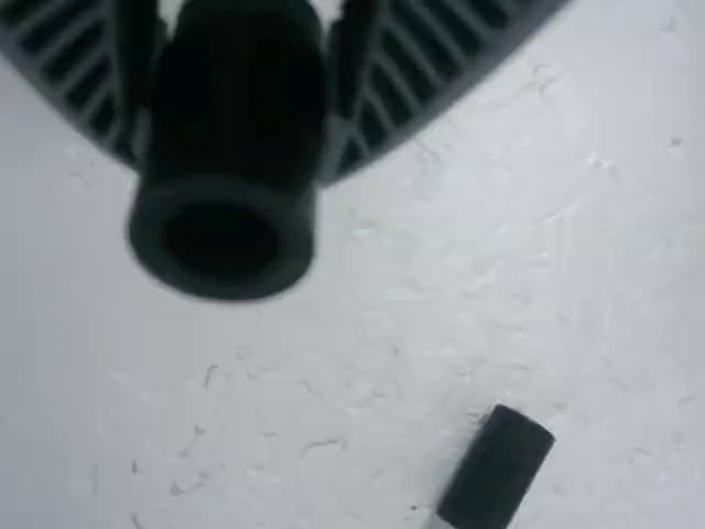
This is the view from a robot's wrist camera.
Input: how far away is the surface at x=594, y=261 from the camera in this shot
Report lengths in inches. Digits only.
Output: 9.3
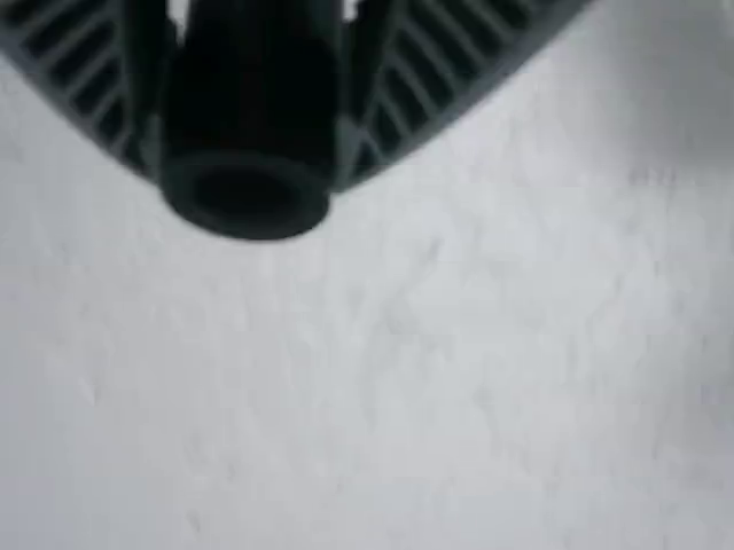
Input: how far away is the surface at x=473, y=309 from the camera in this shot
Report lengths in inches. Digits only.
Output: 11.2
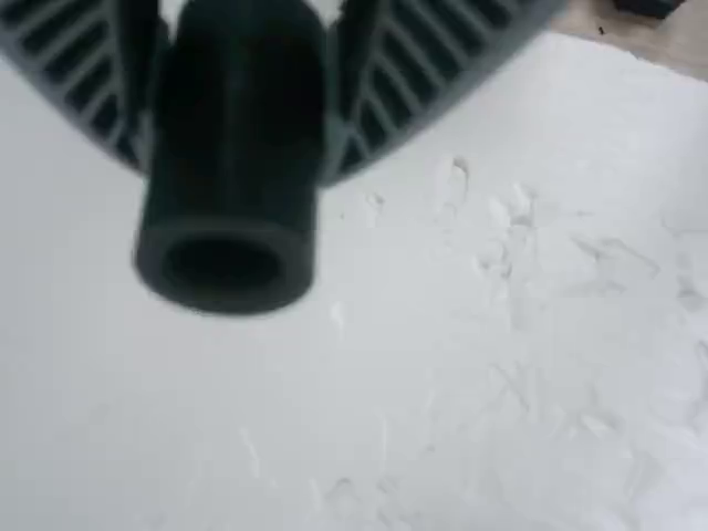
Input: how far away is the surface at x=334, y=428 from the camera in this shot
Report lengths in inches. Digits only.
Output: 9.8
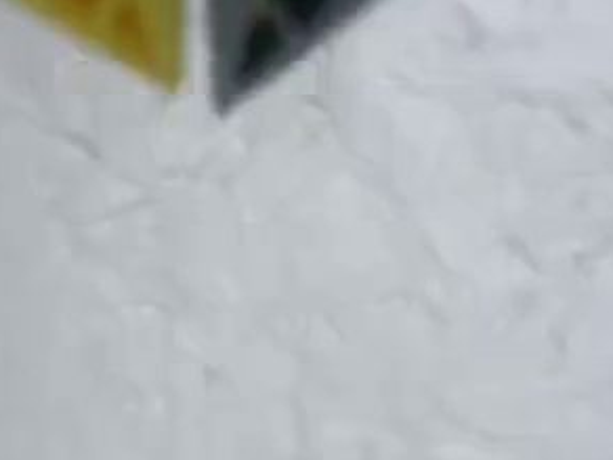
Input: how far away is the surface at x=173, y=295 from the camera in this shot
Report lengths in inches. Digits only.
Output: 9.0
